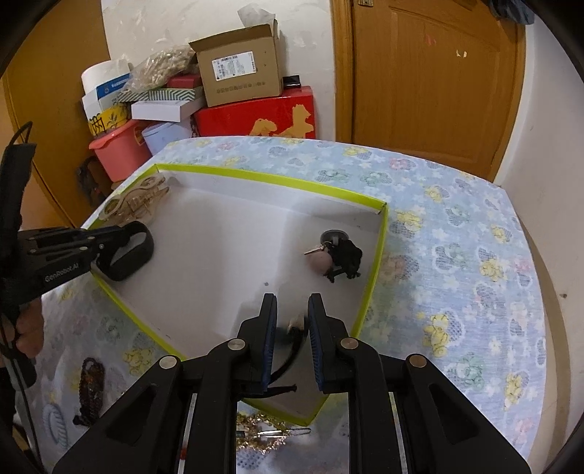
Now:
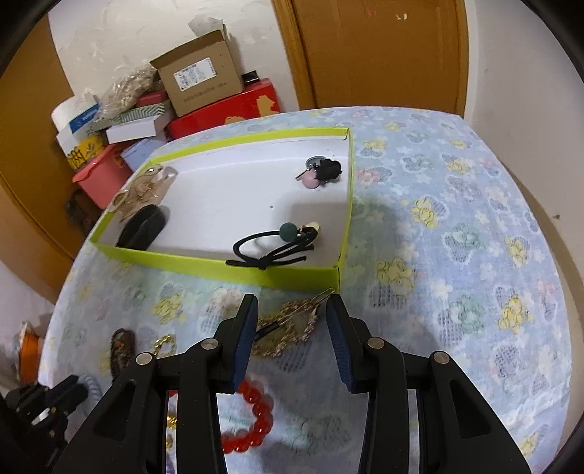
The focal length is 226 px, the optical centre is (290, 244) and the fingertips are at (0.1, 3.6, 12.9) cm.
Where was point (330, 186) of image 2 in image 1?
[342, 281]
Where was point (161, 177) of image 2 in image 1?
[161, 190]
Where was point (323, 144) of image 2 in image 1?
[348, 210]
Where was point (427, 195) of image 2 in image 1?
[448, 310]
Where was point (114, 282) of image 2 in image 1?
[93, 301]
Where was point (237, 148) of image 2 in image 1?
[248, 183]
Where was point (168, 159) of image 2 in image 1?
[173, 169]
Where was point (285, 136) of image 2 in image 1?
[305, 187]
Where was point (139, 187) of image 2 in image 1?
[133, 201]
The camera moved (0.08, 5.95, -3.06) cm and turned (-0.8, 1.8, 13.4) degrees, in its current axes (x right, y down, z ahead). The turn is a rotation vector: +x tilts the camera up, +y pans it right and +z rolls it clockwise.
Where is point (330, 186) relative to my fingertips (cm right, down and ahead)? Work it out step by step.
In image 1: (342, 281)
Lens distortion: small
With the camera's turn undone = (342, 281) rotated by (0.8, -1.8, -13.4) degrees = (341, 265)
Parallax in y = 265 - 186 = 79 px
Pixels from centre = 265 - 244 = 21 px
Depth = (focal length * move down - pixels from centre * move ahead) / parallax = (226 * 5.95 - 21 * (-3.06)) / 79 = (1344.7 - (-64.26)) / 79 = 1408.96 / 79 = 17.8 cm
Right of the camera: about 3.3 cm
Down from the camera: about -4.7 cm
Offset = (right, down, depth) - fingertips = (3.3, -4.7, 17.8) - (0.1, 3.6, 12.9) = (3.2, -8.3, 4.9) cm
Between the fingers? no
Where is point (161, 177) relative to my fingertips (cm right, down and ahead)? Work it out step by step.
In image 1: (161, 190)
Lens distortion: too large to triangulate
Estimated depth: about 24.5 cm
Right of the camera: about -16.6 cm
Down from the camera: about -8.7 cm
Offset = (right, down, depth) - fingertips = (-16.6, -8.7, 24.5) - (0.1, 3.6, 12.9) = (-16.7, -12.3, 11.6) cm
Between the fingers? no
